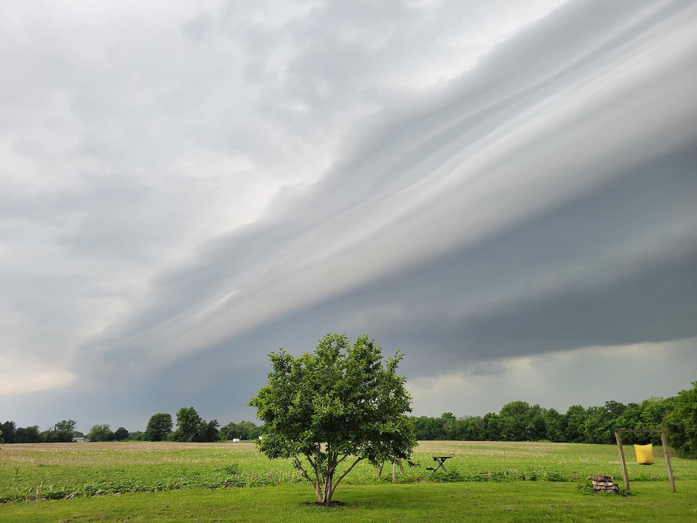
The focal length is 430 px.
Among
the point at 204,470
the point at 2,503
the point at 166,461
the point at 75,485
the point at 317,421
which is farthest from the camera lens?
the point at 166,461

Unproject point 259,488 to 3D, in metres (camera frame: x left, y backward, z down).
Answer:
(7.49, -36.38, 19.14)

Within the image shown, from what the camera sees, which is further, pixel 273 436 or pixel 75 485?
pixel 75 485

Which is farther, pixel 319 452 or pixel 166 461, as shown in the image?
pixel 166 461

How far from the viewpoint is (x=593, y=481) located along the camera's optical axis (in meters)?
30.0

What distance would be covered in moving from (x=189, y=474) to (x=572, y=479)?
3841cm

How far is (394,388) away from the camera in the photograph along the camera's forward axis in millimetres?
28578

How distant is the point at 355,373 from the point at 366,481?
57.5 feet

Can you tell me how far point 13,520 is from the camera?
23.6m

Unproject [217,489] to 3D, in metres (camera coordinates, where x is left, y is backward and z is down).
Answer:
(10.84, -35.81, 18.93)

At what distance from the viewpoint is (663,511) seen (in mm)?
22812

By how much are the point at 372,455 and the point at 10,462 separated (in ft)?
218

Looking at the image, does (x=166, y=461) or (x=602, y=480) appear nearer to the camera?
(x=602, y=480)

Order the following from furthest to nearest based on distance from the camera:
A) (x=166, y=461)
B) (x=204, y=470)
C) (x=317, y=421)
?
(x=166, y=461) > (x=204, y=470) > (x=317, y=421)

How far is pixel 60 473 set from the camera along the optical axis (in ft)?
160

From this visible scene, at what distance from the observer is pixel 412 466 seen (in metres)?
51.5

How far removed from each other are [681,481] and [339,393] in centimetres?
3187

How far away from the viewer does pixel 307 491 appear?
33.9 m

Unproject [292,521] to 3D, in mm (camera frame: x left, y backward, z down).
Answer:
(2957, -22609, 13621)

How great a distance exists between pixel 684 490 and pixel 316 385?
88.7ft

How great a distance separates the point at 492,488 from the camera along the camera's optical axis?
33.2 meters

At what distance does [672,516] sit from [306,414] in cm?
2001

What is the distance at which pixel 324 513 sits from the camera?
24.5m
